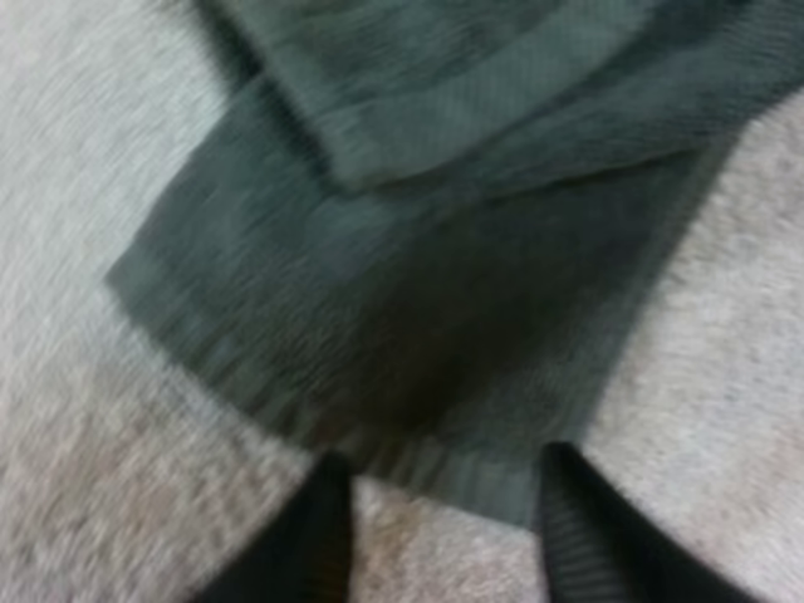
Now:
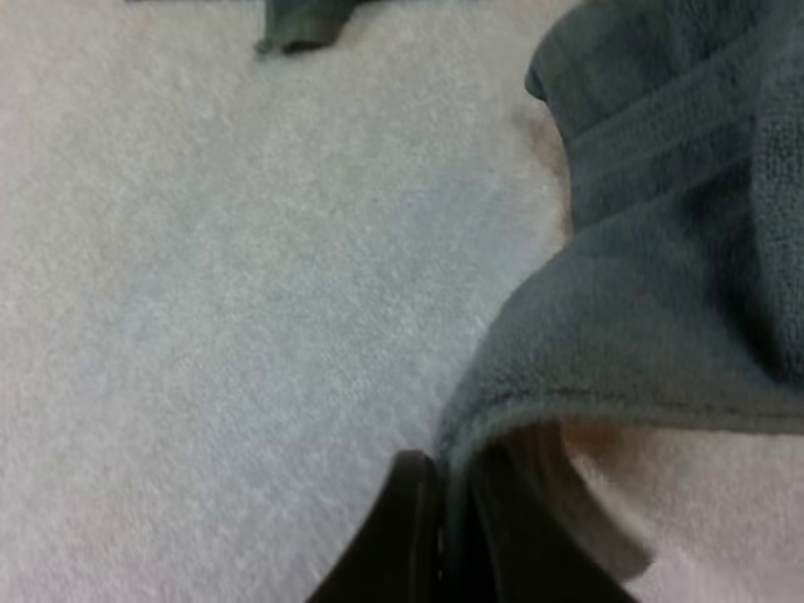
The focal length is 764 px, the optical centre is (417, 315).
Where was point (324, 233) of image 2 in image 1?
out of view
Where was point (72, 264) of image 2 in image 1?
out of view
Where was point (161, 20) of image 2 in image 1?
out of view
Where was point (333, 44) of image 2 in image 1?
out of view
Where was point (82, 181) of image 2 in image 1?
out of view
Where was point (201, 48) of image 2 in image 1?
out of view
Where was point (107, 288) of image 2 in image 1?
out of view
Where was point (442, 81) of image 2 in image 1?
out of view
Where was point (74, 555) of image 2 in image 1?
out of view
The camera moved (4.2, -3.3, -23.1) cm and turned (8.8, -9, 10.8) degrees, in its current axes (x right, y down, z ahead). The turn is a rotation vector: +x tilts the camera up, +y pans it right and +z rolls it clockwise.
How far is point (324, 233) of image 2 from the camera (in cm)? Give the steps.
Match in image 1: out of view, so can't triangulate
Estimated depth: about 45.7 cm
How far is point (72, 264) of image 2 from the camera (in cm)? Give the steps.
Match in image 1: out of view, so can't triangulate
Estimated depth: about 48.3 cm
